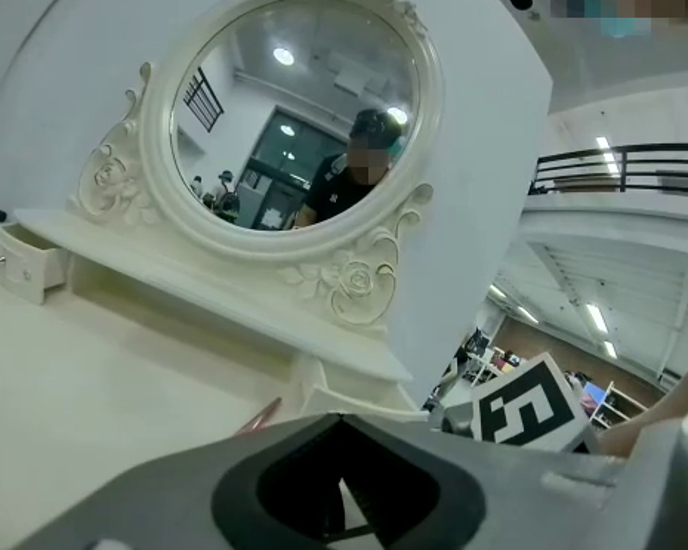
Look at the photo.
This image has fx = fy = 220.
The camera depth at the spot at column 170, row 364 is 22.3 centimetres.
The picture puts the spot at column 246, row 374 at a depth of 28.4 centimetres.
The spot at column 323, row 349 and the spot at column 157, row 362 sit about 21.4 centimetres from each other.
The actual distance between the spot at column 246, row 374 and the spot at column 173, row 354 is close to 10.6 centimetres.
